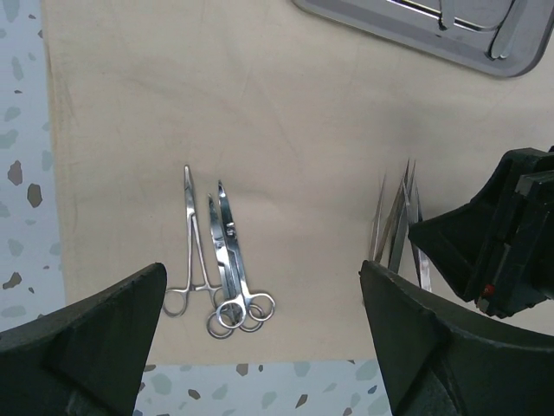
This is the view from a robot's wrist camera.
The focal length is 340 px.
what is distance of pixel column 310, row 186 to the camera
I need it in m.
approximately 0.305 m

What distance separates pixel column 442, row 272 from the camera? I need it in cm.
approximately 24.5 cm

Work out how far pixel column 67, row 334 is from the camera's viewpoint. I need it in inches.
approximately 3.1 in

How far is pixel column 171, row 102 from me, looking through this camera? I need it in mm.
approximately 284 mm

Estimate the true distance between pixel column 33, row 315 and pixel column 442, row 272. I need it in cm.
approximately 35.3 cm

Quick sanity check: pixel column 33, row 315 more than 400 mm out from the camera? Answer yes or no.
no

